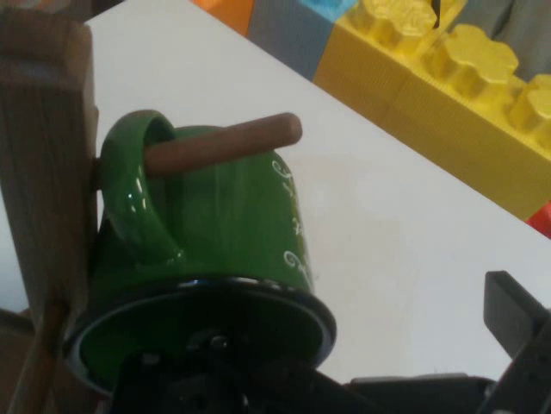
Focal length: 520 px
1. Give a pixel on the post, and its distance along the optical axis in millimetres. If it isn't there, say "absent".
(43, 154), 130 mm
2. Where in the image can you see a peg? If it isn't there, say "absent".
(222, 145)
